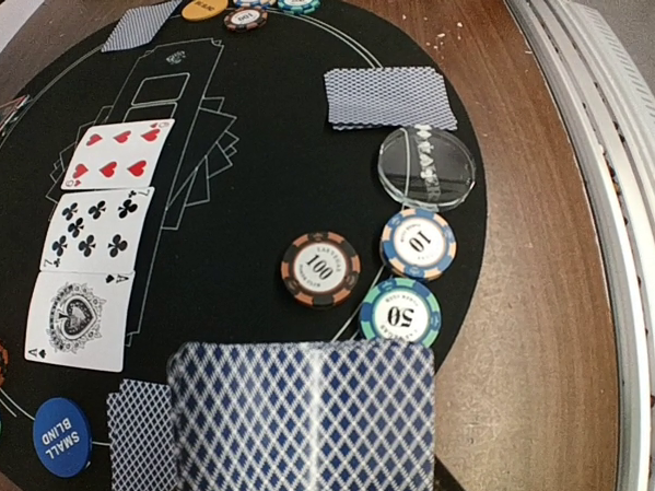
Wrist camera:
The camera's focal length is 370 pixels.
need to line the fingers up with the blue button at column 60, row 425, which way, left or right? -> Left for the blue button at column 60, row 425.
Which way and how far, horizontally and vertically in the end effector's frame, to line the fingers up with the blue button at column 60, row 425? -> It's 15.2cm to the left and 6.5cm down in the gripper's frame.
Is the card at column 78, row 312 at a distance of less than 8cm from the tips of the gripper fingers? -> no
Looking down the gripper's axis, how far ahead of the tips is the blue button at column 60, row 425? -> Roughly 5.3cm ahead of the tips.
